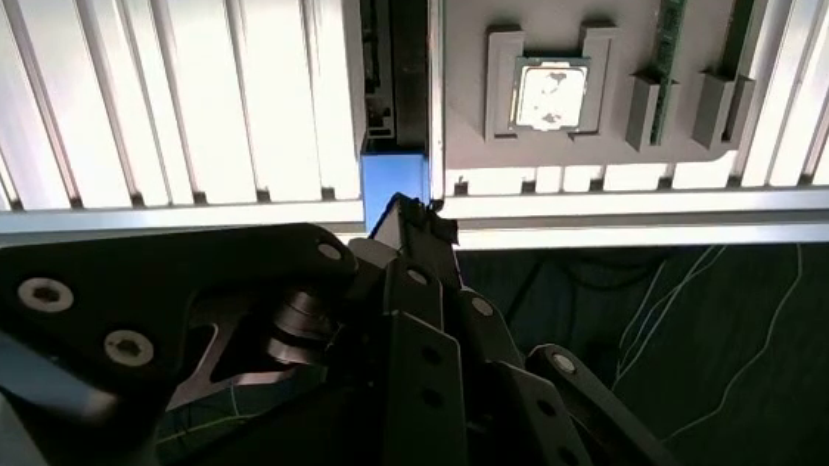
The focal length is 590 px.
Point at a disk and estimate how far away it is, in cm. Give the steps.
Pixel: (396, 174)
Edge pixels: (362, 192), (428, 192)
Span in pixels = 428 - 362 = 66 px
Actual span ≈ 2.1 cm
Distance = focal length · actual span / span in pixels = 590 · 2.1 / 66 = 18.8 cm
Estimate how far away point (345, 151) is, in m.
0.34
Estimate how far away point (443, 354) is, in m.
0.10
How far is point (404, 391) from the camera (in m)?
0.08
